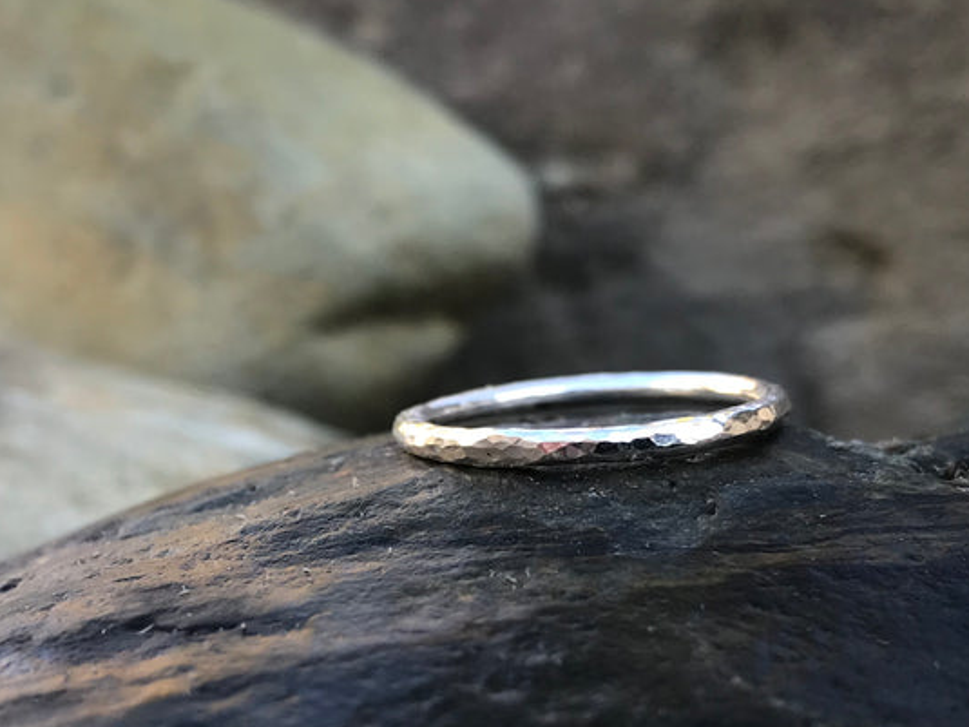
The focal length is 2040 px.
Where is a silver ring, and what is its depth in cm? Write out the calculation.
Location: (589, 441)
Edges: (393, 434), (786, 407)
Size in the image = sqrt((786 - 393)^2 + (434 - 407)^2) = 394 px
True size ≈ 2.0 cm
Depth = focal length * true size / size in the image = 2040 * 2.0 / 394 = 10.4 cm
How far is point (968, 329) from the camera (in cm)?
18.1
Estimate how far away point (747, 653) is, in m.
0.087
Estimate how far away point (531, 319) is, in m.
0.208
